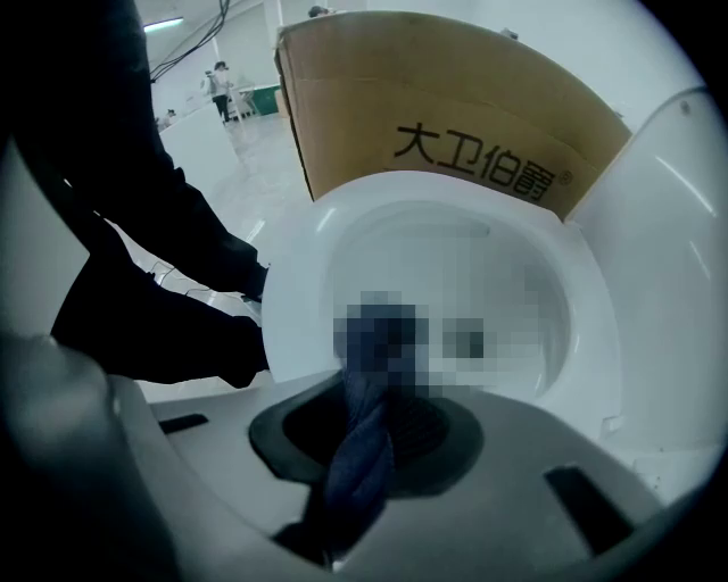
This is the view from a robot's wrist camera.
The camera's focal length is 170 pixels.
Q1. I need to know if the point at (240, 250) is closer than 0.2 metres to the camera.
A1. no

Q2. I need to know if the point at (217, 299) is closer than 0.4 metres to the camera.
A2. no

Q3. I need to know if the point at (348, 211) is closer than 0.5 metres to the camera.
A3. yes

